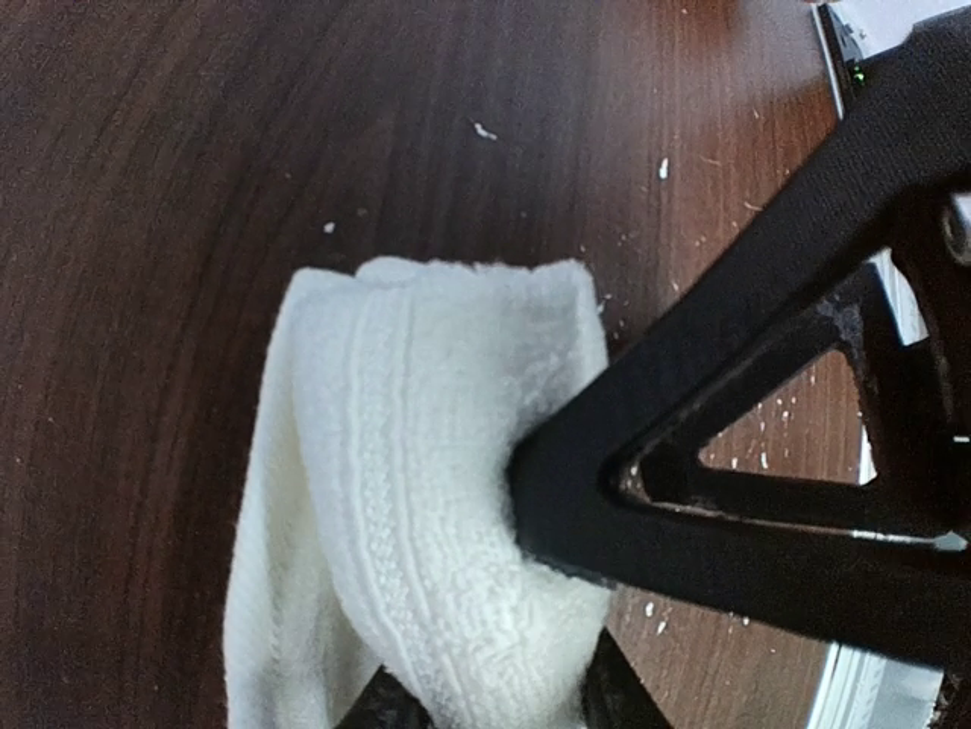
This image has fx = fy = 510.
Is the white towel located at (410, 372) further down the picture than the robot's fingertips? no
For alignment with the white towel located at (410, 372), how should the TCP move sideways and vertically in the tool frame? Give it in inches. left by 1 inch / up by 2 inches
